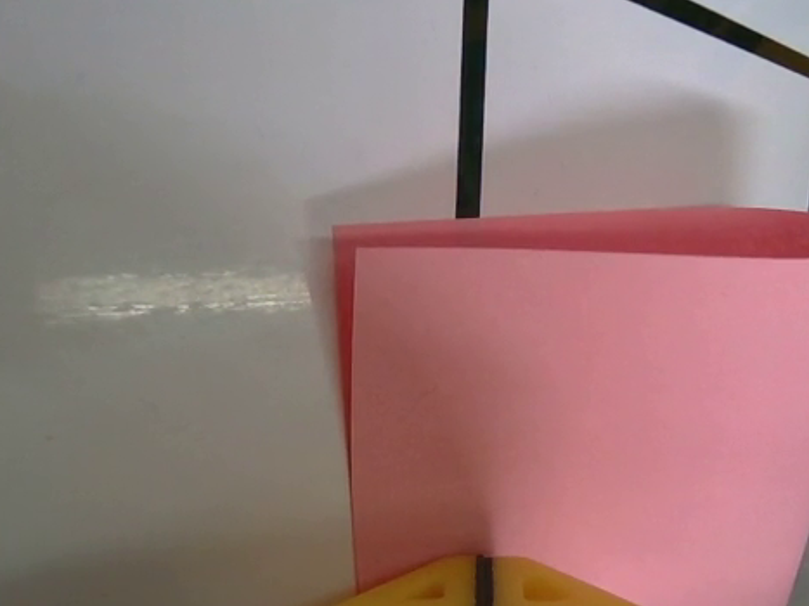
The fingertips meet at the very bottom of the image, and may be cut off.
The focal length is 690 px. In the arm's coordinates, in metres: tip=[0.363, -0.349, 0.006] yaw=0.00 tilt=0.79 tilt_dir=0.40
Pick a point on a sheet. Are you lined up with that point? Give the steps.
Sheet: pixel (617, 421)
Spot straight below the gripper: (470, 581)
Gap right in the image ~ 0.014 m
Gap up in the image ~ 0.023 m
Image right, in the arm's axes = (cos(yaw), sin(yaw)) = (cos(0.00), sin(0.00)) = (1.000, 0.000)
Image up, in the arm's axes = (-sin(yaw), cos(yaw)) = (0.000, 1.000)
Move = gap right * image right + gap up * image up = 0.014 * (1.000, 0.000) + 0.023 * (0.000, 1.000) = (0.014, 0.023) m
Target = tip + move = (0.363, -0.349) + (0.014, 0.023) = (0.377, -0.326) m
Distance to move = sqrt(0.014**2 + 0.023**2) = 0.027 m
Lined up (within 0.02 m)? 0.027 >= 0.02, so no
